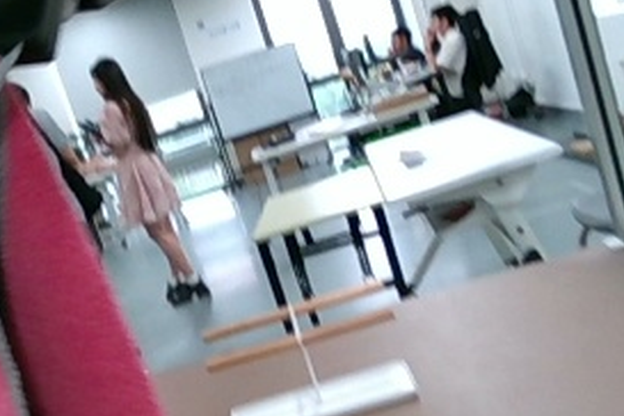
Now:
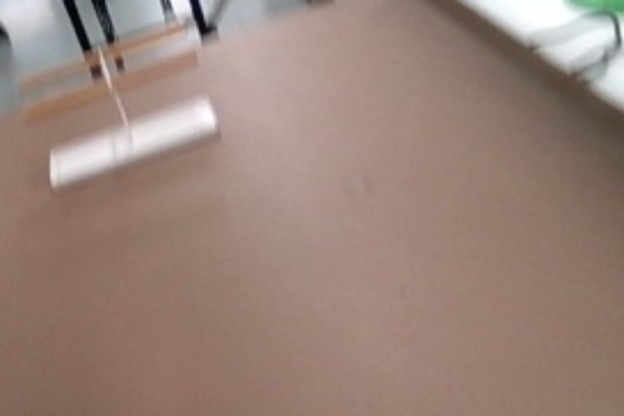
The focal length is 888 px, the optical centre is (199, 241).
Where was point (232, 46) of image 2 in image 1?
[431, 306]
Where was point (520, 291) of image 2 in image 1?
out of view
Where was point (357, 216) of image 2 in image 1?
out of view
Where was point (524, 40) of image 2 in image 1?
out of view
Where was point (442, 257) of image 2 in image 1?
out of view
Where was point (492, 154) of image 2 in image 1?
out of view
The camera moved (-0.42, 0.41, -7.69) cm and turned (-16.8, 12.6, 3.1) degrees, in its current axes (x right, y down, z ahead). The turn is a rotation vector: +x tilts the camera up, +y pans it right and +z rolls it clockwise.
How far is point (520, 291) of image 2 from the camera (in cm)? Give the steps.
Match in image 1: out of view, so can't triangulate
Depth ≈ 71.6 cm
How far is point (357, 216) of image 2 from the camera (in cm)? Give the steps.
Match in image 1: out of view, so can't triangulate
Depth ≈ 89.2 cm
